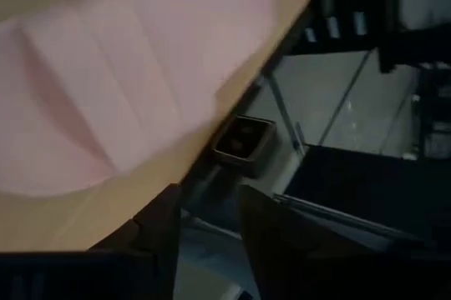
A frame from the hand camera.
> The gripper needs to line up with the pink slide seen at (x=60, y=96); what side-to-side move does that take in inches? Reply in plain English.
3.4 inches left to line up with the pink slide.
> Project the fingertip-to-pink slide vector onto the approach axis: how long is it in inches? Reply in plain English.
Around 2.7 inches to go.
> Where is the pink slide vertically relative to where my hand is pointing, in the wrist camera image in inches? Reply in plain English.
That's 1.3 inches up, gripper frame.
